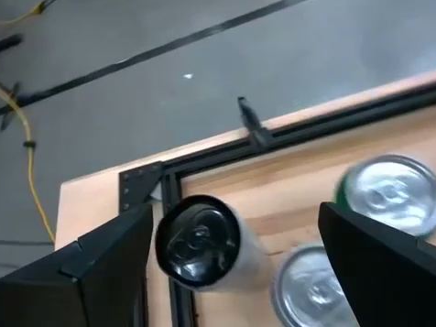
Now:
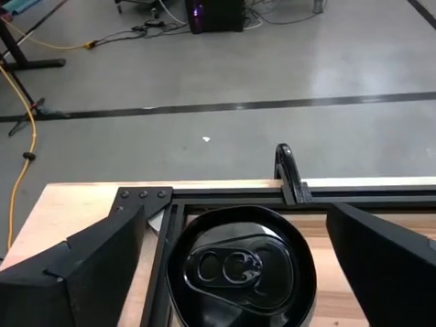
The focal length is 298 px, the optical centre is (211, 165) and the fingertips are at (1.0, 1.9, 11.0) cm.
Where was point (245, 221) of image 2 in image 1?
[197, 203]
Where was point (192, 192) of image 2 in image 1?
[177, 160]
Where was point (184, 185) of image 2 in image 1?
[170, 155]
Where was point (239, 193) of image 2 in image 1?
[214, 151]
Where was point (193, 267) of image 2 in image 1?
[172, 251]
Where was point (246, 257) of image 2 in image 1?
[199, 233]
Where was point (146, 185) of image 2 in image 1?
[139, 164]
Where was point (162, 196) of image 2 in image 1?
[154, 171]
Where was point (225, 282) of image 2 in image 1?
[193, 251]
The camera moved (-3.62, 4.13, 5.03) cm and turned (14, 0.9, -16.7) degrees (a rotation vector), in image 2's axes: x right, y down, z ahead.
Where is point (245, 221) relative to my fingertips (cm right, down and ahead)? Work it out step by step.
In image 1: (197, 203)
Lens distortion: small
Without the rotation = (197, 203) rotated by (-14, -0.9, 16.7) degrees = (169, 273)
Parallax in x = 169 − 245 = -76 px
Pixels from centre = 169 − 211 = -42 px
Depth = (focal length × move right − pixels from centre × move ahead) / parallax = (298 × (-3.62) − (-42) × 5.03) / (-76) = (-1078.76 − (-211.26)) / (-76) = -867.5 / (-76) = 11.4 cm
Right of the camera = (x − centre x) × depth / focal length = (245 − 211) × 11.4 / 298 = 1.3 cm
Down from the camera = (y − centre y) × depth / focal length = (221 − 165) × 11.4 / 298 = 2.1 cm
Offset = (right, down, depth) − fingertips = (1.3, 2.1, 11.4) − (1.0, 1.9, 11.0) = (0.3, 0.2, 0.4) cm
Between the fingers? yes
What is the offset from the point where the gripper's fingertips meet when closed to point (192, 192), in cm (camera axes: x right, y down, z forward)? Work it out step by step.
In image 1: (177, 160)
Lens distortion: small
Without the rotation = (177, 160) rotated by (-14, -0.9, 16.7) degrees = (164, 222)
Parallax in y = 222 − 192 = 30 px
Pixels from centre = 222 − 165 = 57 px
Depth = (focal length × move down − pixels from centre × move ahead) / parallax = (298 × 4.13 − 57 × 5.03) / 30 = (1230.74 − 286.71) / 30 = 944.03 / 30 = 31.5 cm
Right of the camera = (x − centre x) × depth / focal length = (192 − 211) × 31.5 / 298 = -2.0 cm
Down from the camera = (y − centre y) × depth / focal length = (192 − 165) × 31.5 / 298 = 2.9 cm
Offset = (right, down, depth) − fingertips = (-2.0, 2.9, 31.5) − (1.0, 1.9, 11.0) = (-3.0, 1.0, 20.5) cm
Between the fingers? no
